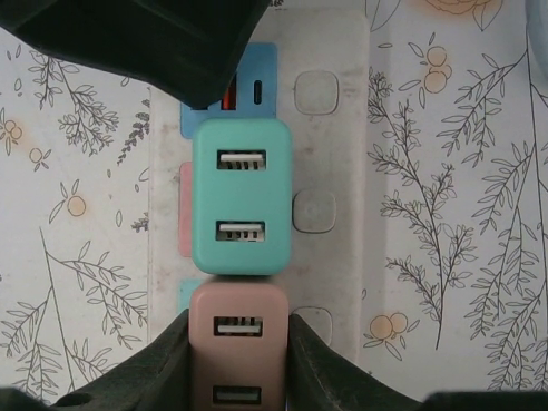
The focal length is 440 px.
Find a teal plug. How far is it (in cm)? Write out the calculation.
Pixel: (241, 155)
Endpoints: (241, 274), (243, 120)
Apparent size = sqrt((243 - 241)**2 + (274 - 120)**2) = 154 px
True size ~ 3.9 cm
Distance = focal length * true size / apparent size = 440 * 3.9 / 154 = 11.1 cm
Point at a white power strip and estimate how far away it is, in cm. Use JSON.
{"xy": [323, 43], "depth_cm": 15.3}
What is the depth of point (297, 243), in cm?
15.6
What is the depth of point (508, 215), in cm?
18.4
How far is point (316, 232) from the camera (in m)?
0.155
